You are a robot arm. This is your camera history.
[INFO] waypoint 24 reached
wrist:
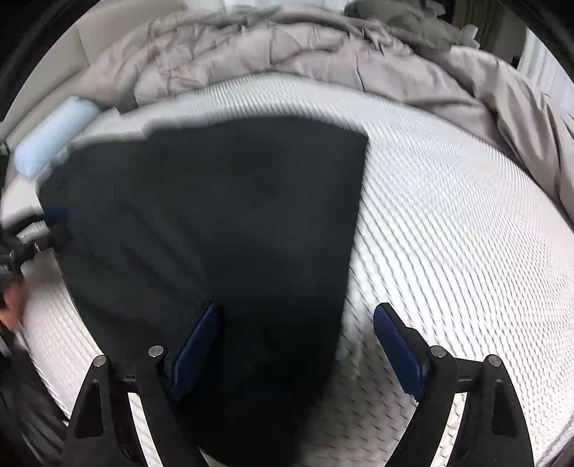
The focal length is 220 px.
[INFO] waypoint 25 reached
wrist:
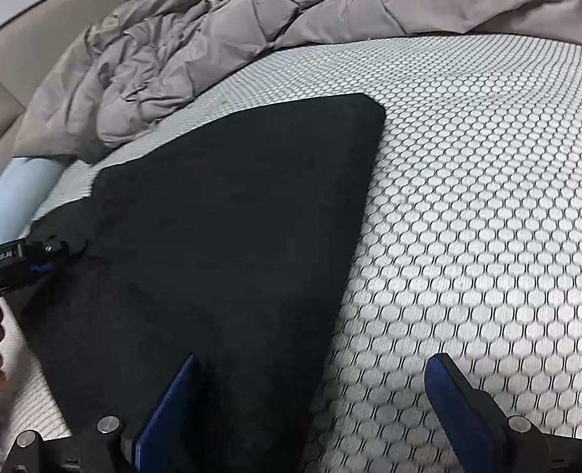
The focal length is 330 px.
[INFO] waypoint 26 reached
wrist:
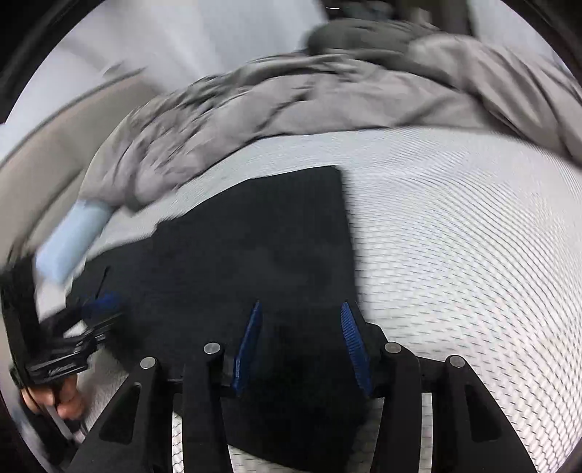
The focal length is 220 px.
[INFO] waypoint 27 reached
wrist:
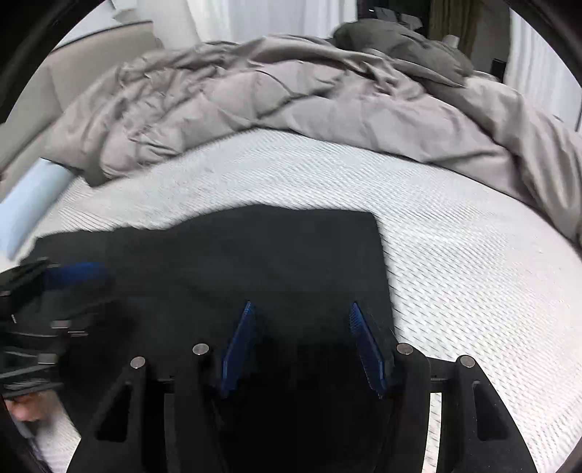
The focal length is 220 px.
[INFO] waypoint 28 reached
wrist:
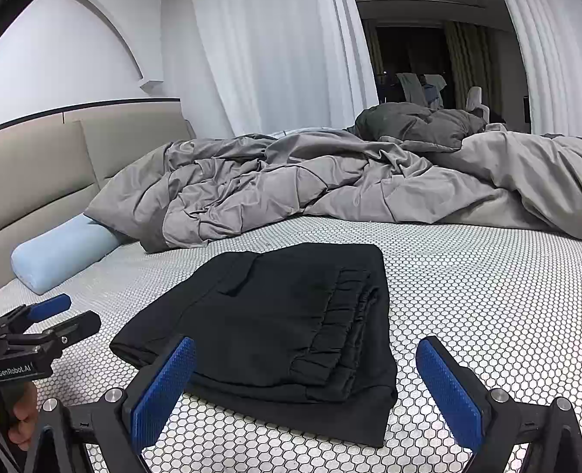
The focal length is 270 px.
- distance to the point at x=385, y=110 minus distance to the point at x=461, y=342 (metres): 0.509
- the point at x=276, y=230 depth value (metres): 0.624
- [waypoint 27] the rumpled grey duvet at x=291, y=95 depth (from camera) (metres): 0.361
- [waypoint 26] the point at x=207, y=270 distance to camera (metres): 0.191
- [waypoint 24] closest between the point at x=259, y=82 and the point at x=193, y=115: point at x=193, y=115
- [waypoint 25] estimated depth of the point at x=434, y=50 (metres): 0.298
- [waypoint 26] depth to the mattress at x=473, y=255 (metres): 0.143
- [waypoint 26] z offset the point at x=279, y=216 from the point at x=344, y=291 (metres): 0.053
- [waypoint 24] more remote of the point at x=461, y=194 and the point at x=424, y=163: point at x=424, y=163
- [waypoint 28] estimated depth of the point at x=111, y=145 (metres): 1.203
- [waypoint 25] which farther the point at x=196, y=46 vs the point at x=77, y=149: point at x=77, y=149
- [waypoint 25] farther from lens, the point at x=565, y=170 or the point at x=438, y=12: point at x=438, y=12
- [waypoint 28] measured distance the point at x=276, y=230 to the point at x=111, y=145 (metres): 1.248
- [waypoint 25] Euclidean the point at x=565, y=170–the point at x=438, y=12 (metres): 0.293
